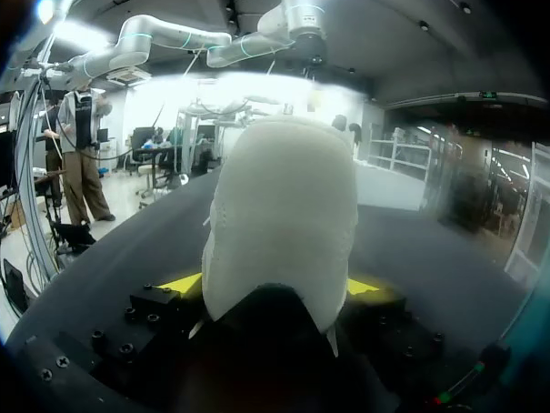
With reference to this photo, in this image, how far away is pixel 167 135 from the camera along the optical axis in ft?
11.88

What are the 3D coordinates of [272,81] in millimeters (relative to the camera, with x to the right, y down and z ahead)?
(-48, -2771, 3615)

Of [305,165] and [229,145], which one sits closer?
[305,165]

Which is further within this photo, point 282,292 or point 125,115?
point 125,115

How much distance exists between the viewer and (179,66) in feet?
11.02

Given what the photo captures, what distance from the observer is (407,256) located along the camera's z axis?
22.1cm

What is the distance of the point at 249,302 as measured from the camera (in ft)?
0.22

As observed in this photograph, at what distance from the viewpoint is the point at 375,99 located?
13.449 feet

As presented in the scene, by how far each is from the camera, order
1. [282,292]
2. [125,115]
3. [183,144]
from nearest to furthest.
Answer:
[282,292] < [183,144] < [125,115]

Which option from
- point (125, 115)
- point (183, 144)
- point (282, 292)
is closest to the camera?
point (282, 292)

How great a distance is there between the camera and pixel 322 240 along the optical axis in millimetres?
72

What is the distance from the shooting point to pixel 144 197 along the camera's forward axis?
2332mm

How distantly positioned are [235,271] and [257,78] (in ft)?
15.22

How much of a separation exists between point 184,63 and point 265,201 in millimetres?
5281

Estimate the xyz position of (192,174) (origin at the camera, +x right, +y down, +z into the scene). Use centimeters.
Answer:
(-103.9, -40.8, 223.9)

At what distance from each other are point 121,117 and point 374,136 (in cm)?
687.1

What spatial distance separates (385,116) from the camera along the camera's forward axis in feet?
13.93

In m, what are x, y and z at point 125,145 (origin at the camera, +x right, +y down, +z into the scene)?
(-4.083, -1.690, 3.867)

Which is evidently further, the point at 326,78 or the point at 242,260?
the point at 326,78

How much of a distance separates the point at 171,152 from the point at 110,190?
67.77 inches

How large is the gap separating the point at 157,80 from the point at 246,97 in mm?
3970

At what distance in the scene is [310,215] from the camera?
0.234 feet

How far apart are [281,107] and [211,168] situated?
1995 mm
